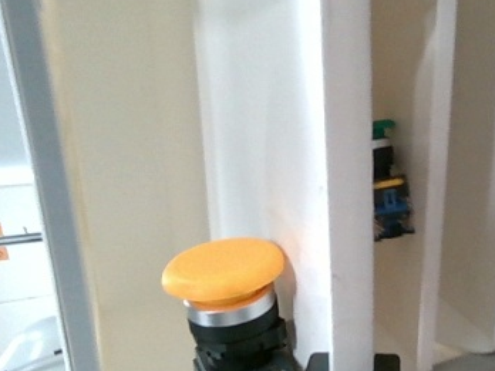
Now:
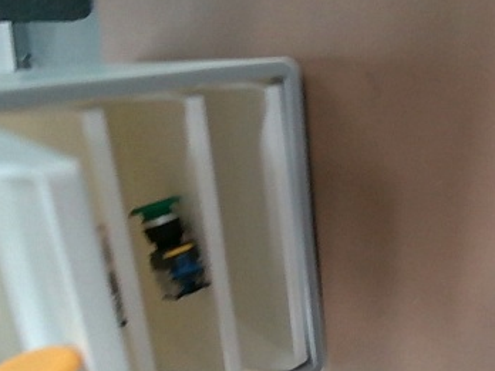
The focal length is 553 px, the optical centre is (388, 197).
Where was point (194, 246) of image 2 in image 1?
[404, 183]
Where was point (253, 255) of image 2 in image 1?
[462, 208]
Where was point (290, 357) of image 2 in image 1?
[488, 338]
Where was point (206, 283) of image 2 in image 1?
[411, 230]
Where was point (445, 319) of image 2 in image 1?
out of view
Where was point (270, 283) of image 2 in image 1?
[478, 245]
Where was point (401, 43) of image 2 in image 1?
out of view
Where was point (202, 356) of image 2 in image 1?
[387, 314]
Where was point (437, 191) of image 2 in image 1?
out of view
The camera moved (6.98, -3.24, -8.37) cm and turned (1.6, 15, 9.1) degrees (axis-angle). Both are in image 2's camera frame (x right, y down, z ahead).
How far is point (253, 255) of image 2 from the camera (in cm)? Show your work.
Match in image 1: (462, 208)
Lens distortion: small
With the camera's turn undone = (462, 208) rotated by (-1.6, -15, -9.1) degrees = (319, 223)
Shift in x = 319 − 253 = 66 px
Pixels from centre = 319 − 388 = -69 px
Depth = (focal length × move right − pixels from centre × move ahead) ÷ shift = (553 × 6.98 − (-69) × (-8.37)) ÷ 66 = (3859.94 − 577.53) ÷ 66 = 3282.41 ÷ 66 = 49.7 cm
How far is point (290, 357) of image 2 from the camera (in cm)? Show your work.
Match in image 1: (488, 338)
Lens distortion: small
With the camera's turn undone = (488, 338) rotated by (-1.6, -15, -9.1) degrees = (365, 346)
Shift in x = 365 − 290 = 75 px
Pixels from centre = 365 − 388 = -23 px
Depth = (focal length × move right − pixels from centre × move ahead) ÷ shift = (553 × 6.98 − (-23) × (-8.37)) ÷ 75 = (3859.94 − 192.51) ÷ 75 = 3667.43 ÷ 75 = 48.9 cm
